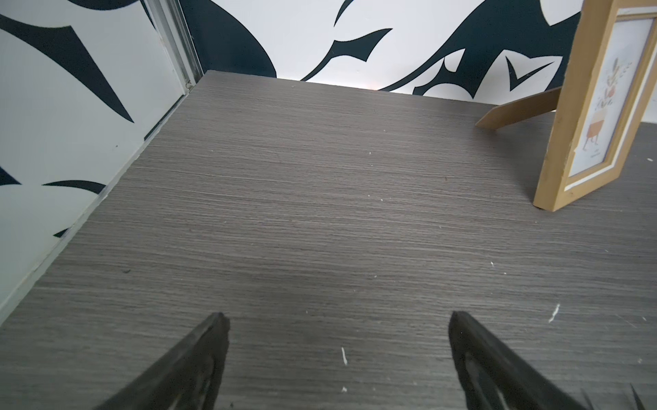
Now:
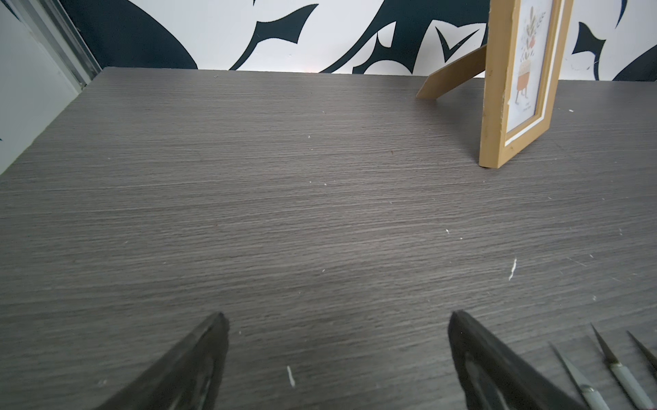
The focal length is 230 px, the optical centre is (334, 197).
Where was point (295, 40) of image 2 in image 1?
[364, 58]
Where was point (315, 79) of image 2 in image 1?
[378, 97]
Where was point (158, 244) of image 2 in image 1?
[248, 228]
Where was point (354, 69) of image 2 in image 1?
[415, 89]
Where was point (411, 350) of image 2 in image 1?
[446, 361]
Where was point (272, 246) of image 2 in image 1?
[334, 247]
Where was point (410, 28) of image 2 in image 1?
[479, 55]
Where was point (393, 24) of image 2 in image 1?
[462, 50]
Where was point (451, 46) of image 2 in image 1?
[519, 76]
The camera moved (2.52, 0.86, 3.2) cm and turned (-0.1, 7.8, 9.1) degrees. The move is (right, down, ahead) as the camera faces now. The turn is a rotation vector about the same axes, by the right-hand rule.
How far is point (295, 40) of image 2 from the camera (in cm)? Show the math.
Match in image 1: (364, 58)
Lens distortion: small, but non-square pixels can throw off triangulation
Depth by eye ≈ 37.5 cm
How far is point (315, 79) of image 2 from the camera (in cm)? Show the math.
Match in image 1: (378, 97)
Lens distortion: small, but non-square pixels can throw off triangulation
Depth by eye ≈ 36.8 cm
